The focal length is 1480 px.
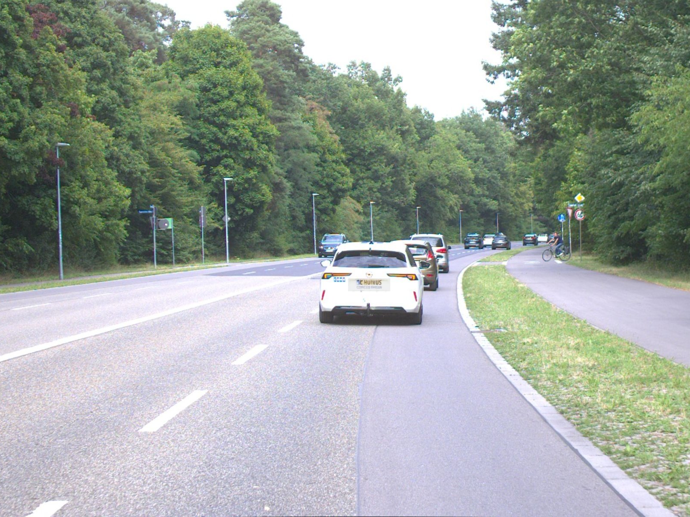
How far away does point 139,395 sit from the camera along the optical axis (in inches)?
547

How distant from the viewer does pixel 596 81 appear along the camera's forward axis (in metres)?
55.9

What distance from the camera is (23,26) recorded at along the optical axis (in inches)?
1970

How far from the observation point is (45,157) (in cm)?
5073

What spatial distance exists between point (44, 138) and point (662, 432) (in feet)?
135

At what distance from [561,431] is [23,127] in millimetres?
40219

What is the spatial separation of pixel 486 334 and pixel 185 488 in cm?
1517

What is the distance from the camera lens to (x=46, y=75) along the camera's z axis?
171 ft

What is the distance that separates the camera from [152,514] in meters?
7.94

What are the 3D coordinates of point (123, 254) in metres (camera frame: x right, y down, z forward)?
(-11.04, -0.20, 73.89)

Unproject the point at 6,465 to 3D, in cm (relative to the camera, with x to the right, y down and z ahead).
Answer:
(-219, 133, 956)

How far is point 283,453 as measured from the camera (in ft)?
33.7

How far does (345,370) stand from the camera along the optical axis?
1661cm

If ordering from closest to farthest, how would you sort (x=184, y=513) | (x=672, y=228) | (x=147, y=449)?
1. (x=184, y=513)
2. (x=147, y=449)
3. (x=672, y=228)

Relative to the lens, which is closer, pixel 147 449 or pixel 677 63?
pixel 147 449

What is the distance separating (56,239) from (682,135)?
28779 millimetres

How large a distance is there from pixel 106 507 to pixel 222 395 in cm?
580

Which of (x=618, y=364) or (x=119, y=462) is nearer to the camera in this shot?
(x=119, y=462)

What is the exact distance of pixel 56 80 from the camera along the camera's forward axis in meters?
52.6

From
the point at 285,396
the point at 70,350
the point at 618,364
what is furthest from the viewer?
the point at 70,350

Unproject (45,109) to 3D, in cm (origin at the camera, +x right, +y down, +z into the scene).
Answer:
(-1054, -522, 5211)

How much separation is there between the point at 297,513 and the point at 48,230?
5581cm

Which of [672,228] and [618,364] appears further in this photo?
[672,228]
